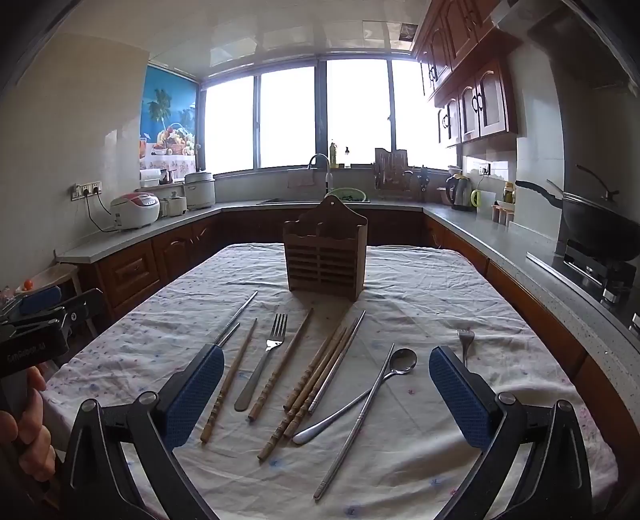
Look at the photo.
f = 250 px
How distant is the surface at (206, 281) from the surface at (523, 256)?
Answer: ~84.7 cm
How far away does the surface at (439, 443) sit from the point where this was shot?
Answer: ~17.2 cm
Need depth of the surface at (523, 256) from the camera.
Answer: ~53.2 cm
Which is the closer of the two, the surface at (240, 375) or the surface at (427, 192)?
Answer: the surface at (240, 375)
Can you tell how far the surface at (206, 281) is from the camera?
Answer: ~54.4 cm
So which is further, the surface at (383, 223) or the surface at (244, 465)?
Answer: the surface at (383, 223)
